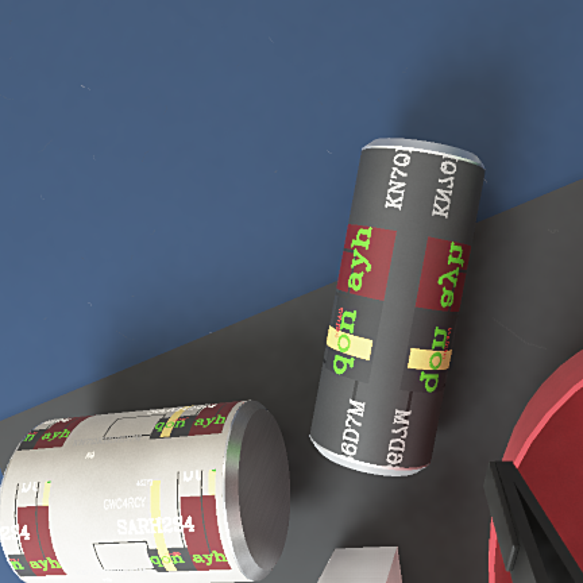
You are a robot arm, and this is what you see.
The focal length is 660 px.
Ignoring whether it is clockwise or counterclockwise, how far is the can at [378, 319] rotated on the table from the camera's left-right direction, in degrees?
~79 deg
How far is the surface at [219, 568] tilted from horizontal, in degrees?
~38 deg
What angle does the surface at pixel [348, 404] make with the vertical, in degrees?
~71 deg
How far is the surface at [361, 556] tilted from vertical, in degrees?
~0 deg
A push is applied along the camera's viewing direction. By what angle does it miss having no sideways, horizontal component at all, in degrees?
~16 deg
